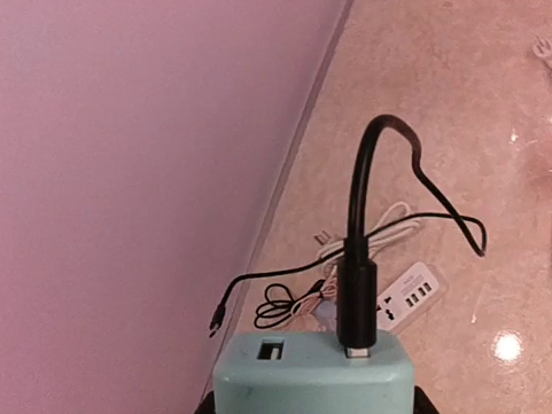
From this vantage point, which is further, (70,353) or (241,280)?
(241,280)

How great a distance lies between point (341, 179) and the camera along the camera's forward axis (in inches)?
26.38

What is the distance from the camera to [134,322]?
641 mm

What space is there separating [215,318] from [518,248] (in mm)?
545

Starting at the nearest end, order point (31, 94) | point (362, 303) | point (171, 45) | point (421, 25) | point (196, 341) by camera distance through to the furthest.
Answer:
1. point (362, 303)
2. point (31, 94)
3. point (171, 45)
4. point (421, 25)
5. point (196, 341)

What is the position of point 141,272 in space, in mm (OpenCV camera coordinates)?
(-221, 107, 638)

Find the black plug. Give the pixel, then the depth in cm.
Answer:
(358, 315), 8.0 cm

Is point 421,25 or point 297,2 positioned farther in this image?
point 297,2

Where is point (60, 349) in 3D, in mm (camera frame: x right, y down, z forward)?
(-346, 223, 557)

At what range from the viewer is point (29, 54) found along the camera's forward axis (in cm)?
46.3

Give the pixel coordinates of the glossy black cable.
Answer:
(366, 177)

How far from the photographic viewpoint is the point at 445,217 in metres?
0.519

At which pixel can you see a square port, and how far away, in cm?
[273,350], 8.3 cm

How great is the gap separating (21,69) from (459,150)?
2.054 feet

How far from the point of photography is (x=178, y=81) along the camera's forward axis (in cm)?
62.4

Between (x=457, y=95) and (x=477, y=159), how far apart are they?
117 millimetres

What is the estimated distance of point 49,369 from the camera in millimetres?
547

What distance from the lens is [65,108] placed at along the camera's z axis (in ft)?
1.692

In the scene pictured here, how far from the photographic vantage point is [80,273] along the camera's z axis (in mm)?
569

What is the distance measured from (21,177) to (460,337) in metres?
0.622

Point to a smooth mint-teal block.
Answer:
(315, 401)
